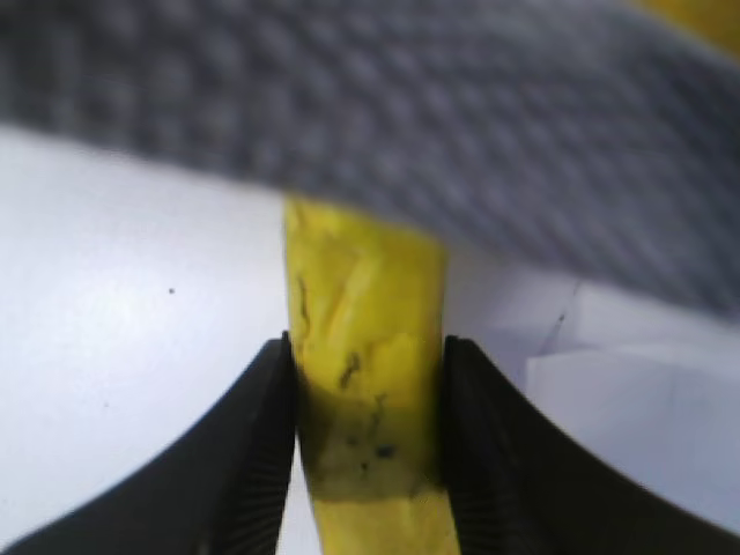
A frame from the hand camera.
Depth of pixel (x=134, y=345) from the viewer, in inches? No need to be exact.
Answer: 6 inches
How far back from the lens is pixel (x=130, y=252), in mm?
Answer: 146 millimetres
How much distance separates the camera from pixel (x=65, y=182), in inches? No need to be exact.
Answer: 6 inches
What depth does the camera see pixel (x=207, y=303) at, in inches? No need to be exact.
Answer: 6 inches
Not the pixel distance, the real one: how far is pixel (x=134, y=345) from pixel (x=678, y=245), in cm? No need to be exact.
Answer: 14 centimetres
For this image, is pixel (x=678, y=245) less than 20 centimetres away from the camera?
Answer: yes
